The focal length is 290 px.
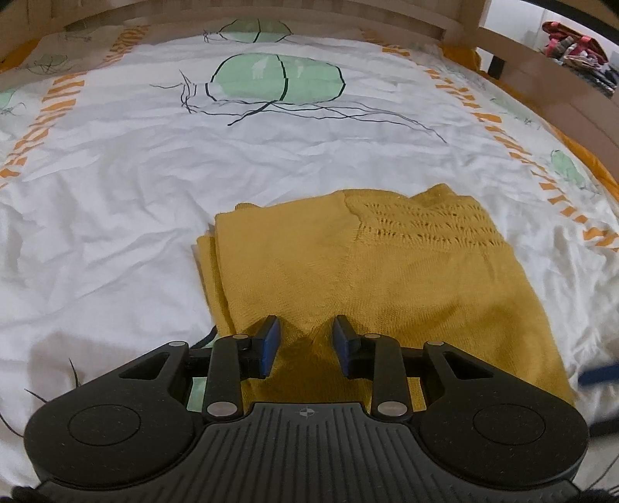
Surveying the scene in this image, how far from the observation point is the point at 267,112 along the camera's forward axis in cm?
34.4

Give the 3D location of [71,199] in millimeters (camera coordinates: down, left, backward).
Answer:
(-57, 225, -205)

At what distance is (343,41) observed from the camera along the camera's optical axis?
0.691 metres

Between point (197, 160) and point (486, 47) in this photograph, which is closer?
point (197, 160)

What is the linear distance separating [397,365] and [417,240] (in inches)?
4.57

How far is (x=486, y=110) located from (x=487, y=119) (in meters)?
0.055

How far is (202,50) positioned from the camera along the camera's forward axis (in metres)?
0.559

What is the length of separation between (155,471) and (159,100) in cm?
48.6

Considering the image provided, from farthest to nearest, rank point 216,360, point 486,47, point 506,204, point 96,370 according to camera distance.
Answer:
1. point 486,47
2. point 506,204
3. point 96,370
4. point 216,360

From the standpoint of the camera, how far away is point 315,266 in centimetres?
16.5

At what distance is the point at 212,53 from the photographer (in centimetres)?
54.0

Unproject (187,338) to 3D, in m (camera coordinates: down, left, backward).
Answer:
(0.046, 0.068, -0.152)

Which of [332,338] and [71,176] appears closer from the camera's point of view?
[332,338]

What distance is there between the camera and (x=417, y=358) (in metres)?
0.094

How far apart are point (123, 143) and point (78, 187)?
87 millimetres

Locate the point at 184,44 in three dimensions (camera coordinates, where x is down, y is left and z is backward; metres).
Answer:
(-0.600, 0.338, -0.588)

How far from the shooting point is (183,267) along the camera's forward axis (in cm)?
18.2

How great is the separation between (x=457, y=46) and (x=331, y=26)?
0.646 meters

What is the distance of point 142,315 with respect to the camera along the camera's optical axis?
156 millimetres

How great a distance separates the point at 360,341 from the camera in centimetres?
10.7

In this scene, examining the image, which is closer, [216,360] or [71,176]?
[216,360]

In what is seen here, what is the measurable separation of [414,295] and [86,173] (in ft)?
1.057

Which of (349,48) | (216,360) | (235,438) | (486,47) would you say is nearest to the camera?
(235,438)
